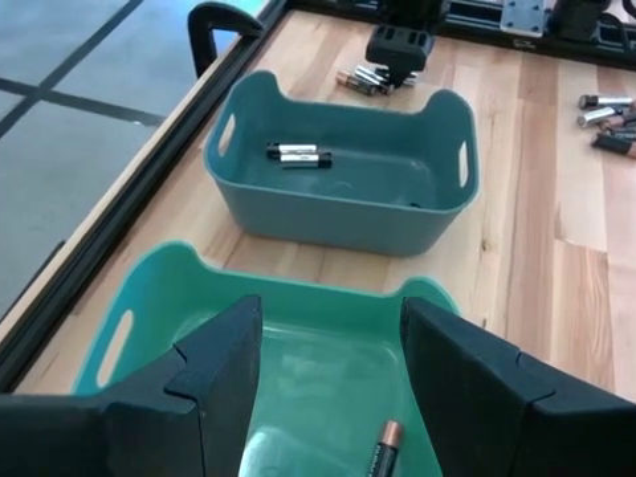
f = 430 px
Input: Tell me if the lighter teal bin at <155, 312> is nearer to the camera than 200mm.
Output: Nope
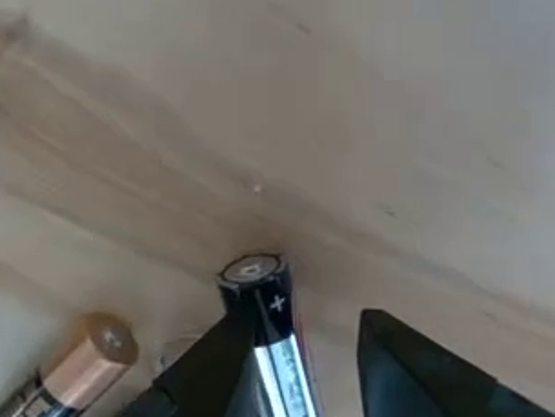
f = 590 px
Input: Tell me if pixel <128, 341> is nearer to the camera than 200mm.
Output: Yep
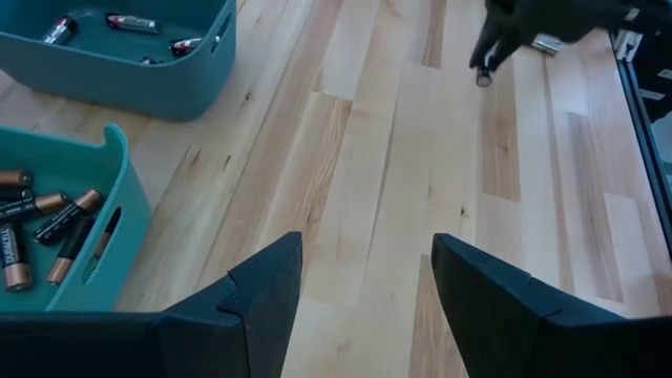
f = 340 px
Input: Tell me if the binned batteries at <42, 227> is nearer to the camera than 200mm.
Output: Nope
